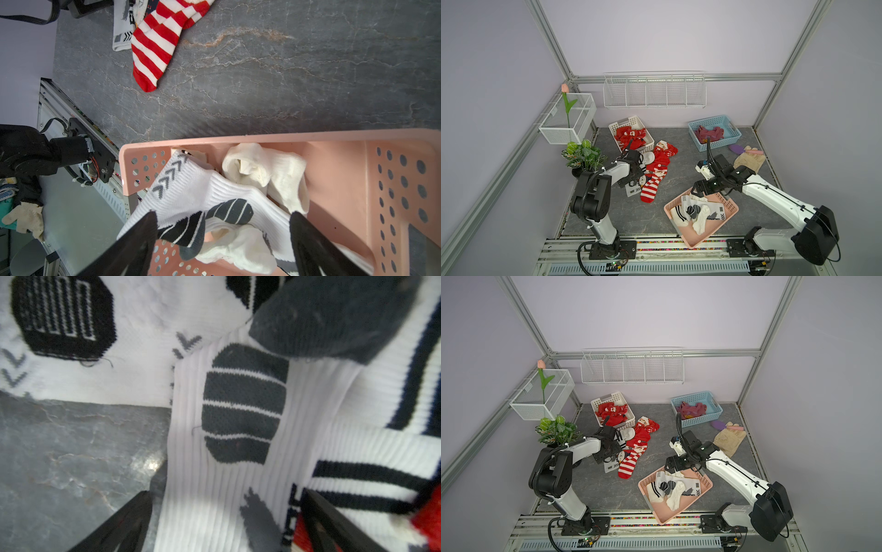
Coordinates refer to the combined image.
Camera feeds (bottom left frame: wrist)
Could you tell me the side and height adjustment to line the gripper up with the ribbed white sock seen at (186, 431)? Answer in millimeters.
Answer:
The gripper is lined up with the ribbed white sock seen at (186, 431) once it moves 20 millimetres left and 42 millimetres up.
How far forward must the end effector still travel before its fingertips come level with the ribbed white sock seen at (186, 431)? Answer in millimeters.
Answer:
The forward offset of the ribbed white sock seen at (186, 431) from the gripper's fingertips along the gripper's pointing direction is 8 millimetres.
